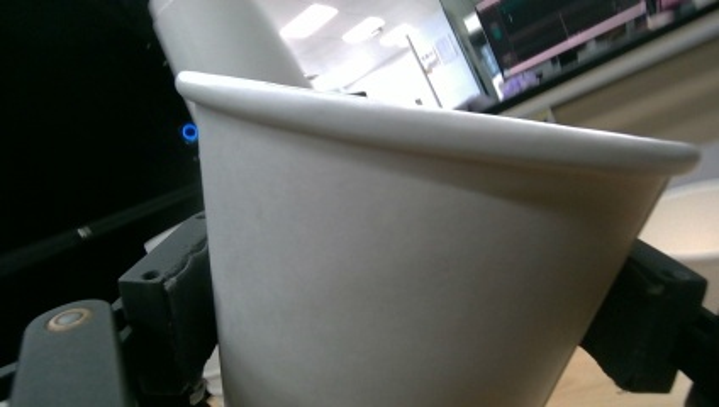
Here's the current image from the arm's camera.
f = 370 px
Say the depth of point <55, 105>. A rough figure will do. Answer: Estimated at 44 in.
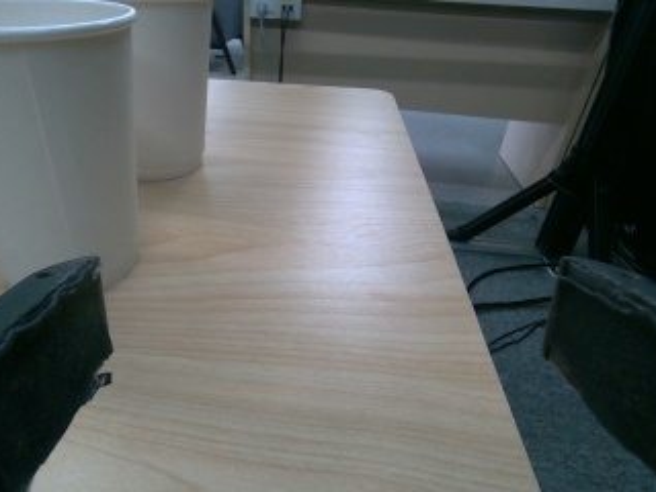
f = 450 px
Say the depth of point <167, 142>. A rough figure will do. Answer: Estimated at 11 in.
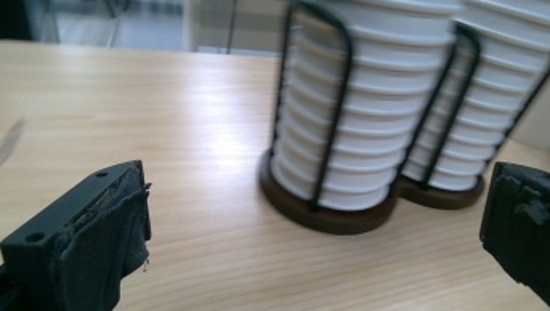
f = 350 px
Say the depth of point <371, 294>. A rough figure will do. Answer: Estimated at 8 in.
